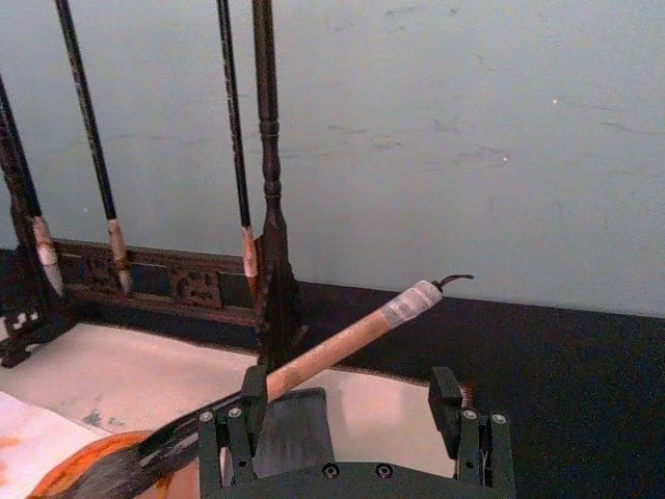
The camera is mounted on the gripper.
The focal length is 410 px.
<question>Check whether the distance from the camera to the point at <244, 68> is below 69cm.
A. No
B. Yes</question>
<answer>B.</answer>
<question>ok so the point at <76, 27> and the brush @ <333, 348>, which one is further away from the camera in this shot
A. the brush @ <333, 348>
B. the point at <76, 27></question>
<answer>B.</answer>
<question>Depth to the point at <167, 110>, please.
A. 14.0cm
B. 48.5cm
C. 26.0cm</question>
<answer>B.</answer>
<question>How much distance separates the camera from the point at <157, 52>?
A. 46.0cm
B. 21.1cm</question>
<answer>A.</answer>
